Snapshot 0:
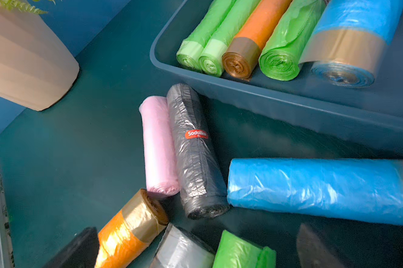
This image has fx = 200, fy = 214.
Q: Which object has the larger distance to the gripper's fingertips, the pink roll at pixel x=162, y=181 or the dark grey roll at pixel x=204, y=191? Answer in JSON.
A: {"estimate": "pink roll"}
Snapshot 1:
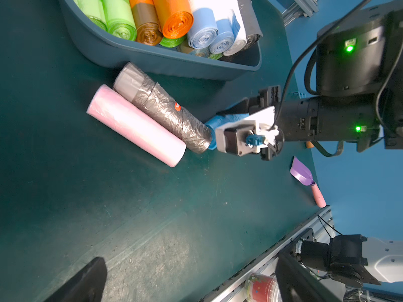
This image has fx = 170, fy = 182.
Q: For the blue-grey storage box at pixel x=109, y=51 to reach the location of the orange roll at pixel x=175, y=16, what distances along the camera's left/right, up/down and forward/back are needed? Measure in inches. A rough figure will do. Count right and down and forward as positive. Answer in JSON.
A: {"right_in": 3, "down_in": -2, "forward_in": 1}
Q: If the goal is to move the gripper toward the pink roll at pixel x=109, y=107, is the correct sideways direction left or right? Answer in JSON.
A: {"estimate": "left"}
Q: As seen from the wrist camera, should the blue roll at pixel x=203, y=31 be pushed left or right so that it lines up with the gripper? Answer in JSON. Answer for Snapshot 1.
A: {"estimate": "left"}
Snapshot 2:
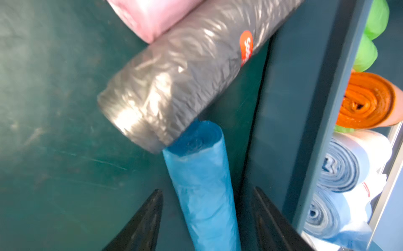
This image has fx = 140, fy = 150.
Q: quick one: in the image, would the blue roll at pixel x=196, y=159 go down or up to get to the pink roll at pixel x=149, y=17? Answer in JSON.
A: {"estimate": "up"}
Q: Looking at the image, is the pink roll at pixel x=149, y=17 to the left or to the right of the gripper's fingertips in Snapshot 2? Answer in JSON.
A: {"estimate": "left"}
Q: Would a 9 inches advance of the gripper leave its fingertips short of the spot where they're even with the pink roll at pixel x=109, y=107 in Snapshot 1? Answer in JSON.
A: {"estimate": false}
